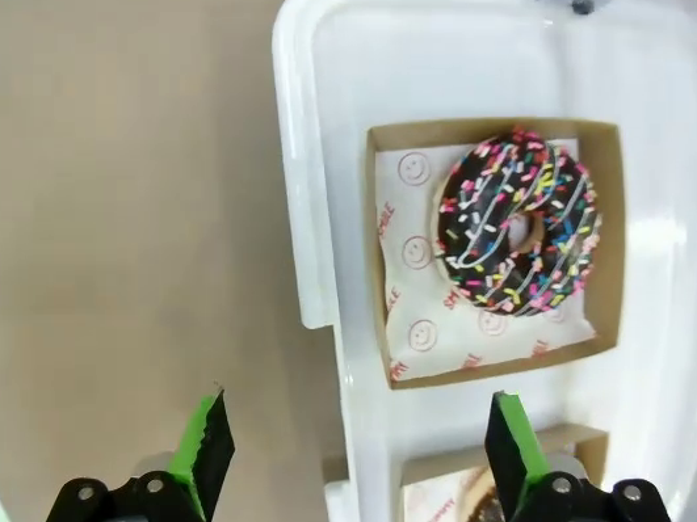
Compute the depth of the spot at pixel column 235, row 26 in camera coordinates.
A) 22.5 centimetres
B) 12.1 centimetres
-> A)
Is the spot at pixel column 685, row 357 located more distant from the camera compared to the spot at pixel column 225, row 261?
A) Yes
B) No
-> A)
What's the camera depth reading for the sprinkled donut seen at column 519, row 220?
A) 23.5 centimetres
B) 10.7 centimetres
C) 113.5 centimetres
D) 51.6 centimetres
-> A)
